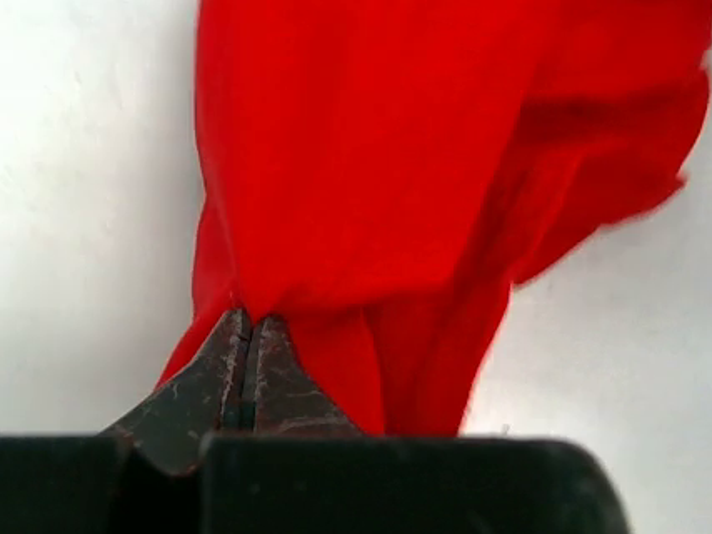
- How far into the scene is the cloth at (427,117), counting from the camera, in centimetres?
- 26.2 cm
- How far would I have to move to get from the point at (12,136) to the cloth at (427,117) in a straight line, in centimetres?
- 18.3 cm
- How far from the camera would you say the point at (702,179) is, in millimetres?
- 309 mm
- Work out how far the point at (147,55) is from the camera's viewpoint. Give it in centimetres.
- 28.5 cm
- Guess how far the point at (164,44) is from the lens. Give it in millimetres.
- 286 mm
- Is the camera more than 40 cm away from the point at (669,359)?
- no
